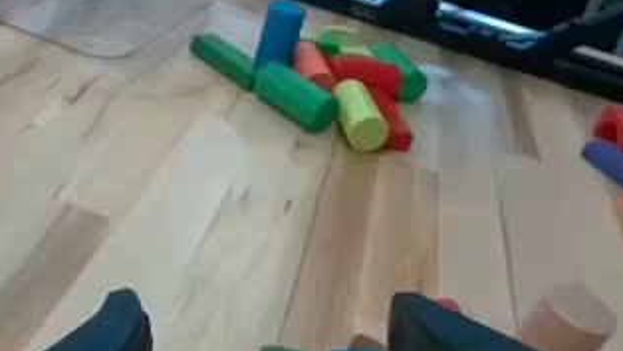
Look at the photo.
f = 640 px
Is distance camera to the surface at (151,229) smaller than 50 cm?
Yep.
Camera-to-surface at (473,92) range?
65.5 cm.
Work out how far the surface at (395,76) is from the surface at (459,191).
12.9 cm.
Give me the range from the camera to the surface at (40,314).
26.5 cm.
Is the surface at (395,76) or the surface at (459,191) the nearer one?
The surface at (459,191).
